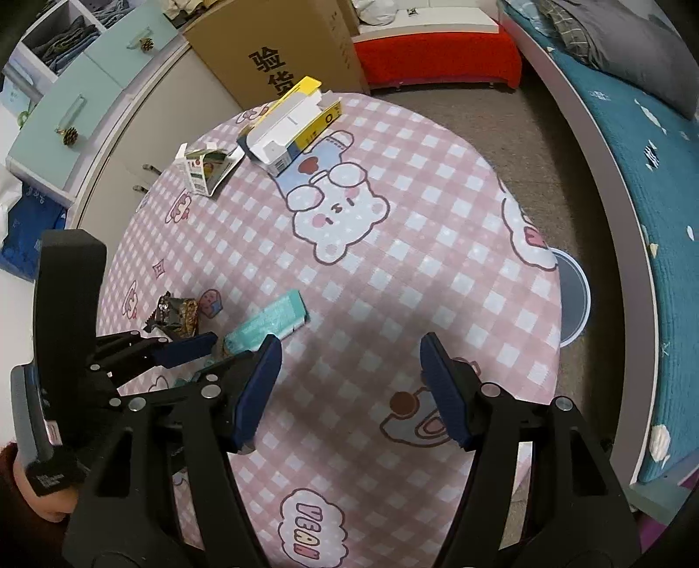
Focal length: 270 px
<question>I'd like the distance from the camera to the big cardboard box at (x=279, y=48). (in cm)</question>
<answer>Roughly 62.8 cm from the viewpoint.</answer>
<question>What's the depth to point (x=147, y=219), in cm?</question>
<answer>It's about 30.2 cm away.</answer>
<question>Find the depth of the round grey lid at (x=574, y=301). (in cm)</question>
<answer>That's 53.0 cm.</answer>
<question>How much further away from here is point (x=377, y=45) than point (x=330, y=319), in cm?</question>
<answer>Approximately 69.4 cm.</answer>
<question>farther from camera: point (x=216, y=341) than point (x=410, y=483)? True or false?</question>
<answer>true</answer>
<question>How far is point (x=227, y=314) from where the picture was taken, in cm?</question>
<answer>Point (x=227, y=314) sits about 20.8 cm away.</answer>
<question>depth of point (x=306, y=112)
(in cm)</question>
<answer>It's roughly 21.2 cm from the lens.</answer>
